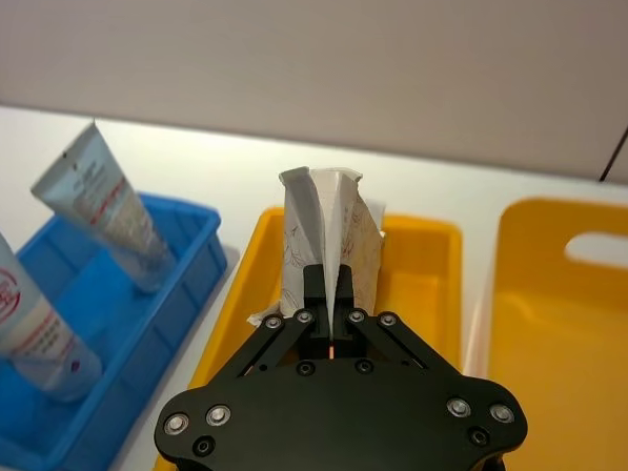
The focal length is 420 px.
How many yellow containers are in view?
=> Two.
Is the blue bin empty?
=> No.
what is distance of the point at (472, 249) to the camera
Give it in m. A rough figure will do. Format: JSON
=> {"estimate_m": 0.44}
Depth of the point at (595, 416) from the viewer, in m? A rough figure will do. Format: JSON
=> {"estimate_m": 0.32}
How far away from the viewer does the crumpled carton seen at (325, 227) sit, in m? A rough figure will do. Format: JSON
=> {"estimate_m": 0.17}
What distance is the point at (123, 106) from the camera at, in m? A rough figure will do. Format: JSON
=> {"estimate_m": 0.66}
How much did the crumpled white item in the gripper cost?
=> The photo doesn't show that.
